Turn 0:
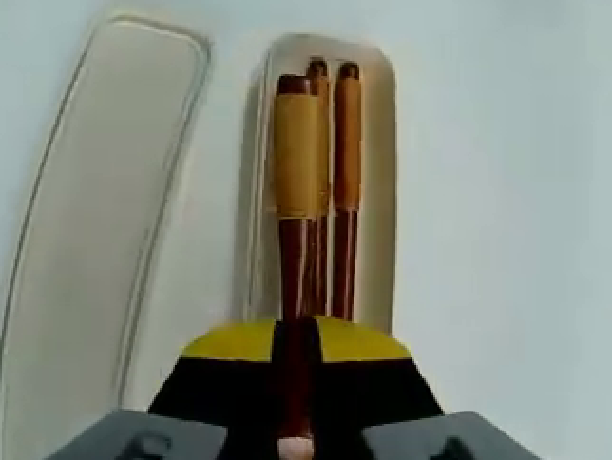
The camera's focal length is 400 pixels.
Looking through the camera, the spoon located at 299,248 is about 136 mm away.
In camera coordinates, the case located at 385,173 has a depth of 147 mm.
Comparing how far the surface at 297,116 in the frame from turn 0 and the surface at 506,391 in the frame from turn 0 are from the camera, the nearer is the surface at 297,116 in the frame from turn 0.
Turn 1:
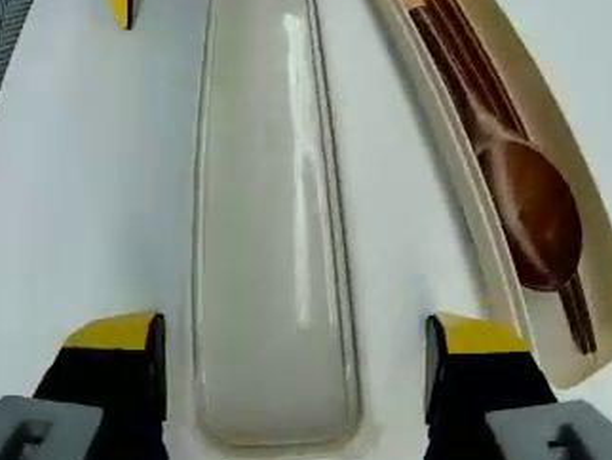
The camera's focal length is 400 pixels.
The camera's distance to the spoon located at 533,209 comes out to 124 mm.
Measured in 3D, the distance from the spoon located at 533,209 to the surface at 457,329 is 55 mm.
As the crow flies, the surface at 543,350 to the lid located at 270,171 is 125 mm.
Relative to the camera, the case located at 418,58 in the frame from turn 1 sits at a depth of 142 mm.
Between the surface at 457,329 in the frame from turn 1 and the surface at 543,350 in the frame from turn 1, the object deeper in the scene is the surface at 543,350 in the frame from turn 1.
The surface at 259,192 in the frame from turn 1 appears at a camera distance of 145 mm.
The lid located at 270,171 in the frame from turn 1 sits 147 mm from the camera.
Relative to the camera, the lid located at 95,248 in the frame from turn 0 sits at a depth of 135 mm.
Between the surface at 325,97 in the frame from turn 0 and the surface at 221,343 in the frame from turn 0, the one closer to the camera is the surface at 221,343 in the frame from turn 0.
